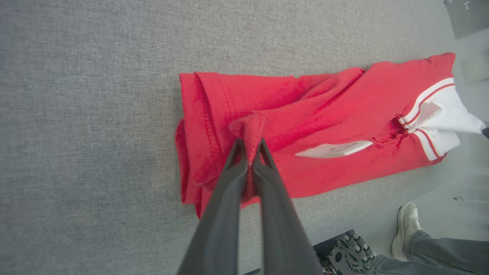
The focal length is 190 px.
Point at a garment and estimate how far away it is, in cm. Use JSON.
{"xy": [345, 107], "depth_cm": 19.2}
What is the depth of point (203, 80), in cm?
12.5
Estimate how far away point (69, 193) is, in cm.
11.4
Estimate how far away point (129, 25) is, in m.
0.127
